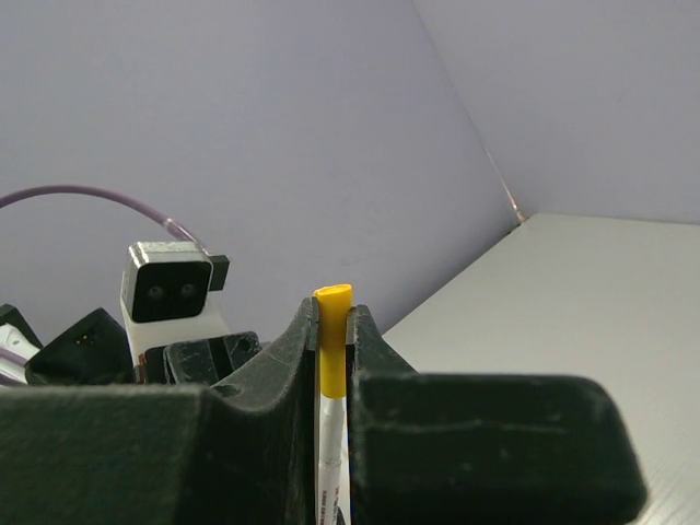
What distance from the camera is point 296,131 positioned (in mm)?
759

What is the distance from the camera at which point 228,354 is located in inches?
9.36

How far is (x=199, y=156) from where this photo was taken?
706 millimetres

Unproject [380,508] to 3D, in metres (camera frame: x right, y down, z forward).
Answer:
(0.001, 0.017, 0.029)

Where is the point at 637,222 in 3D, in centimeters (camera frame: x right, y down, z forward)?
(45.3, -6.0, 69.2)

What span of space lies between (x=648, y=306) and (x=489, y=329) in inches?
8.40

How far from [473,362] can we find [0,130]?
752mm

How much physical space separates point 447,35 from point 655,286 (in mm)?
552

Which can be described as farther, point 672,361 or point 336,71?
point 336,71

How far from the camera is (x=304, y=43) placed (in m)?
0.740

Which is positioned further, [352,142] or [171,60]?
[352,142]

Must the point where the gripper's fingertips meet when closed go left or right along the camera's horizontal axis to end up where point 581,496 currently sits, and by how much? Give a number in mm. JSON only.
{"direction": "right", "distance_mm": 18}

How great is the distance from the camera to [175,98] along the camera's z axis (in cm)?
67.9

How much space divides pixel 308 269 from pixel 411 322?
0.215 m

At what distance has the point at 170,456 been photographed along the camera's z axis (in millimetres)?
31

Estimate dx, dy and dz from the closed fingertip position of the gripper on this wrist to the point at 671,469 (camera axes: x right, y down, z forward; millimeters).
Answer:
(278, 168, 225)

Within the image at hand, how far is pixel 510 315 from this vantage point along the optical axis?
669 mm

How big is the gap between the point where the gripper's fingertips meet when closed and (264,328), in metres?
0.673

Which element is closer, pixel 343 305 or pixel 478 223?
pixel 343 305

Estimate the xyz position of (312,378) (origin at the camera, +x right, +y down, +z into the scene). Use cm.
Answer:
(-0.9, 2.3, 8.2)

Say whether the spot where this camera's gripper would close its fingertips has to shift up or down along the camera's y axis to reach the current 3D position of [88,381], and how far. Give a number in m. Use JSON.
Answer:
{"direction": "down", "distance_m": 0.060}

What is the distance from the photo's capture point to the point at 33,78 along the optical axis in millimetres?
608

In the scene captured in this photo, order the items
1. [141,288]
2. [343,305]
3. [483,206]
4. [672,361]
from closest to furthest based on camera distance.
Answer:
[343,305] < [141,288] < [672,361] < [483,206]

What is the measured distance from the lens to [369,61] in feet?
2.581

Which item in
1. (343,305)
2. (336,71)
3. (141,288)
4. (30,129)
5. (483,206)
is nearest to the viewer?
(343,305)

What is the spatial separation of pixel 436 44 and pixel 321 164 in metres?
0.331

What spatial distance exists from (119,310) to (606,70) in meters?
0.814
